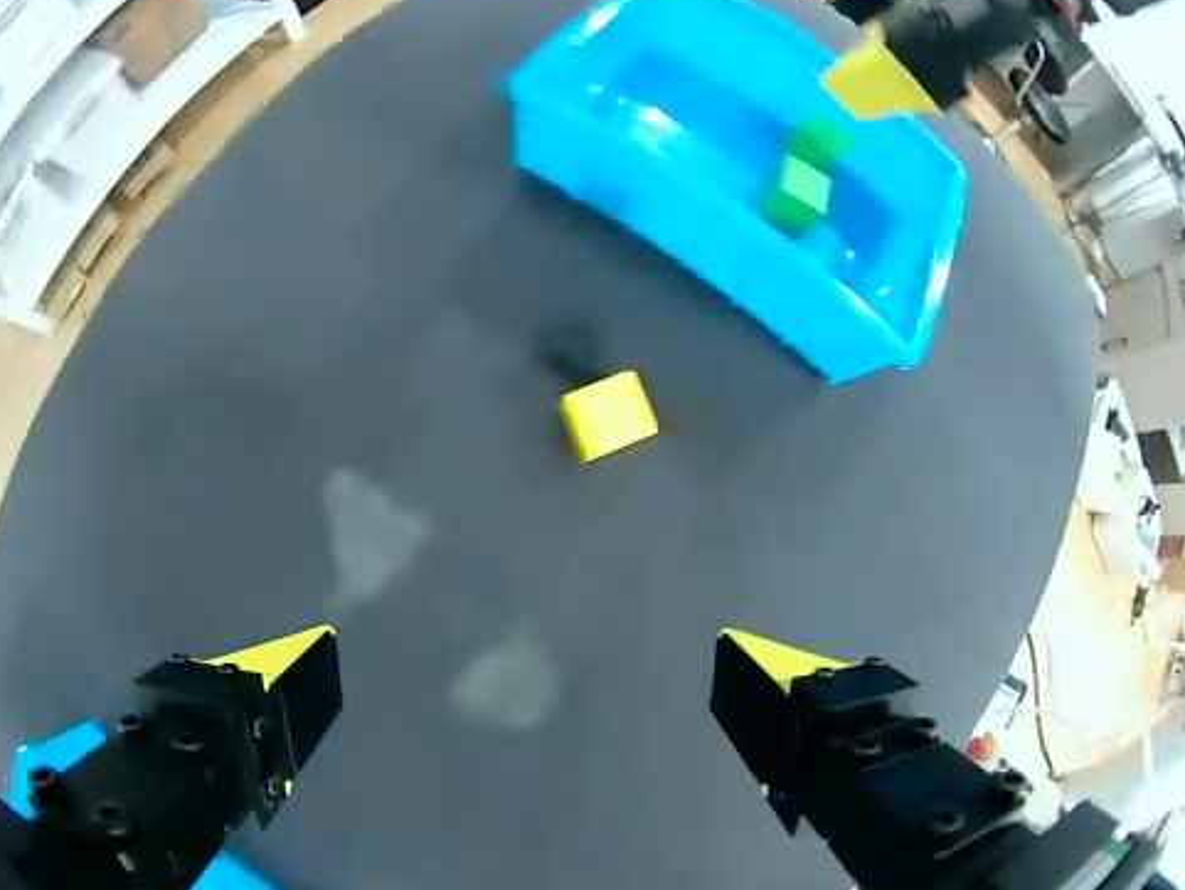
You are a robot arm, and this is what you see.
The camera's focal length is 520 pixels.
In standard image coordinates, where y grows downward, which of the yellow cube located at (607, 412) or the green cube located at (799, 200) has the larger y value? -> the yellow cube
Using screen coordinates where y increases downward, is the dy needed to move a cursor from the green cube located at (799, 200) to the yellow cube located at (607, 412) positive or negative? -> positive
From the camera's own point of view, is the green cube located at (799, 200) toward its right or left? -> right
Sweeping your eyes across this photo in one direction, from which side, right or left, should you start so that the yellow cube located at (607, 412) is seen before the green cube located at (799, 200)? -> left
